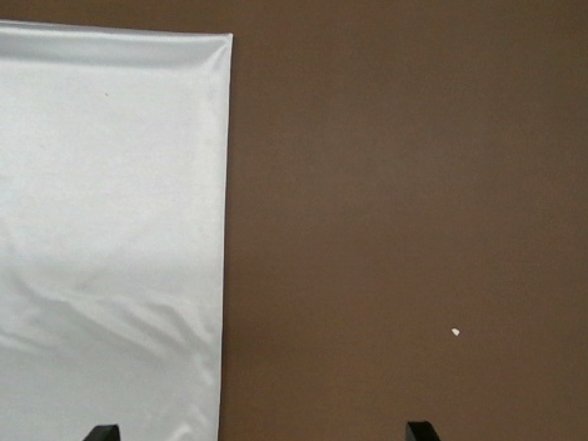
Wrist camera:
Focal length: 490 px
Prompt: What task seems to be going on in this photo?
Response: Probably handling or folding a cloth

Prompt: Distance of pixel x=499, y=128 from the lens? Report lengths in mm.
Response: About 607 millimeters from the camera.

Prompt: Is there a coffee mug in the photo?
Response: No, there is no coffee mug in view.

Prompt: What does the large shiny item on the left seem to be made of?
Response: It seems to be made of a smooth, satin-like fabric.

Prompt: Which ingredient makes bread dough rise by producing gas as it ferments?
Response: Yeast

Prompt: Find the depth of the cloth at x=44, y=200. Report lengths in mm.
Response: Maybe 593 millimeters.

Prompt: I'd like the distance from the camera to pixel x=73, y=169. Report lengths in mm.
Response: Approximately 593 millimeters.

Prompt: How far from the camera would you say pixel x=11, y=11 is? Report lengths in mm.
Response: 586 millimeters or so.

